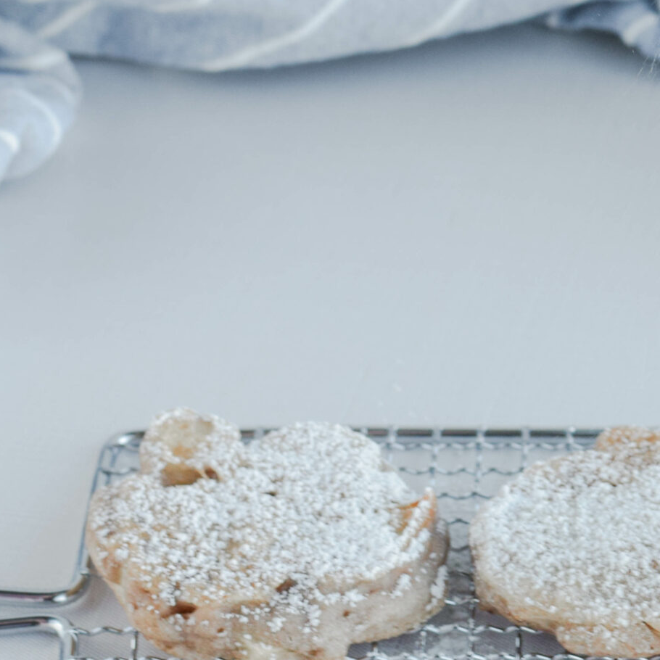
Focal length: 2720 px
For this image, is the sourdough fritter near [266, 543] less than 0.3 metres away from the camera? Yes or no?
no
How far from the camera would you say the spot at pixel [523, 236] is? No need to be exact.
0.73 metres
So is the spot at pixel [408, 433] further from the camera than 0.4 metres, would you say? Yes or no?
yes
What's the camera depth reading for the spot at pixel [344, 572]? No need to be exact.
0.57 metres
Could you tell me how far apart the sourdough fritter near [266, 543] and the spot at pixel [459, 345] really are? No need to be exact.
0.11 metres
